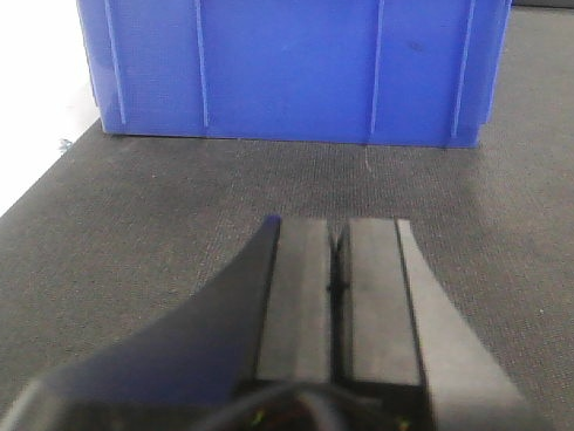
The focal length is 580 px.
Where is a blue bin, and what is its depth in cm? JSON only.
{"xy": [292, 32], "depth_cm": 43.7}
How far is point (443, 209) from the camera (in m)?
0.396
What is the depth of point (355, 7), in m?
0.428
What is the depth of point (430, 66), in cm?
45.0
